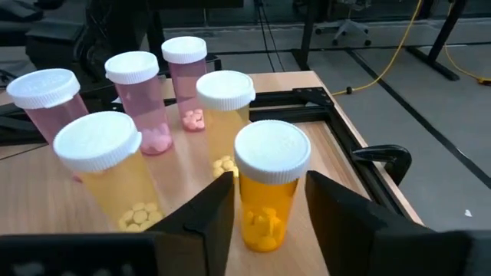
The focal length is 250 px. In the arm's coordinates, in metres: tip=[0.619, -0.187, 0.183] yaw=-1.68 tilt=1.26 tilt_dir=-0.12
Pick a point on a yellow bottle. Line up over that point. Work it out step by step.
Yellow bottle: pixel (271, 146)
Where the gripper would land: (274, 179)
Gap right in the image ≈ -0.004 m
Gap up in the image ≈ -0.009 m, after correcting for the viewing angle (in raw pixels, the point is above the landing spot)
Image right, in the arm's axes = (cos(yaw), sin(yaw)) = (cos(-1.68), sin(-1.68)) = (-0.109, -0.994)
Image up, in the arm's axes = (-sin(yaw), cos(yaw)) = (0.994, -0.109)
Move = gap right * image right + gap up * image up = -0.004 * (-0.109, -0.994) + (-0.009) * (0.994, -0.109) = (-0.009, 0.005) m
Goal = tip + move = (0.619, -0.187) + (-0.009, 0.005) = (0.610, -0.182) m
Length of the move = sqrt((-0.009)^2 + 0.005^2) = 0.010 m
Lined up to begin with (within 0.02 m)? 0.010 < 0.02, so yes
